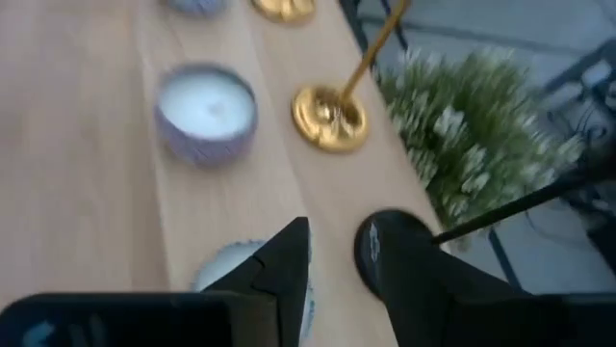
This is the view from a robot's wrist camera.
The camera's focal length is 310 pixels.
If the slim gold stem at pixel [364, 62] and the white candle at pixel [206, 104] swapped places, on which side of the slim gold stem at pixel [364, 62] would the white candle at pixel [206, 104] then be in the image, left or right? right
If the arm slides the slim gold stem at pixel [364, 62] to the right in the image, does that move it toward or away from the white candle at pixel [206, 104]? away from
